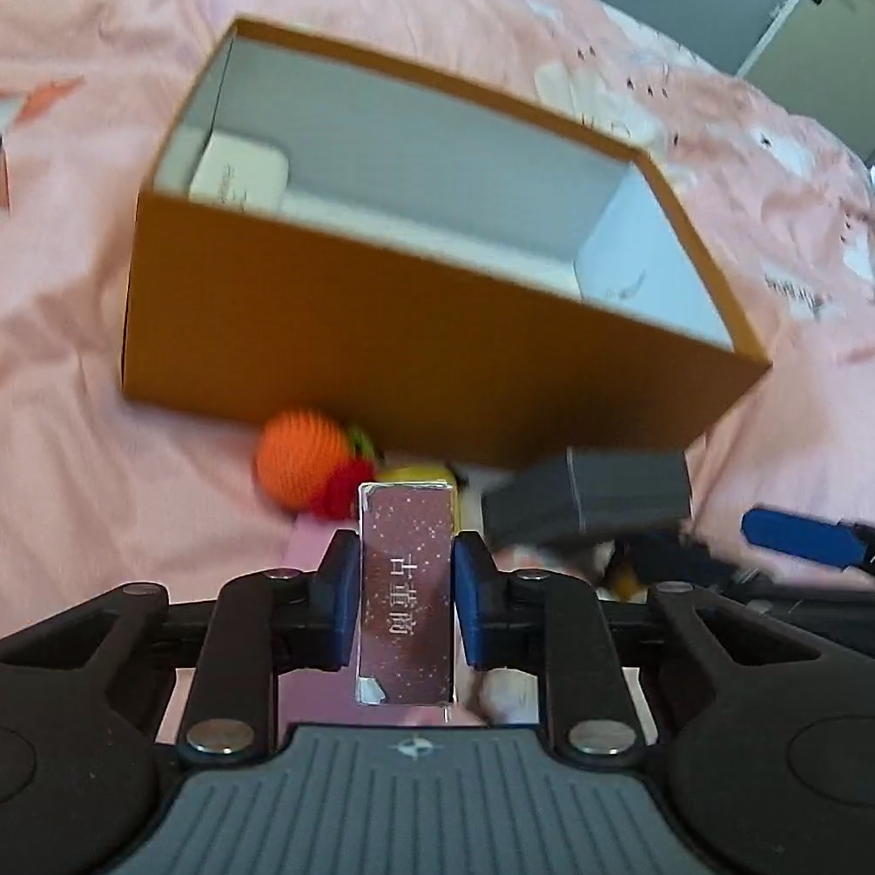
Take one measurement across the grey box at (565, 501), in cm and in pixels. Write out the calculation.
True size ≈ 10.2 cm
Opposite edges: (483, 518), (689, 477)
Apparent size = sqrt((689 - 483)^2 + (518 - 477)^2) = 210 px
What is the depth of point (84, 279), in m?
0.29
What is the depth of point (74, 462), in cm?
24.8
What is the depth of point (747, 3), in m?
1.68
